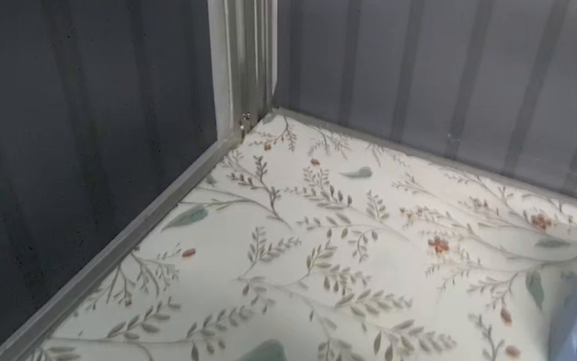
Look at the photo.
Operator: Point 430,113 closer than point 102,175? Return a boolean.
Robot: False
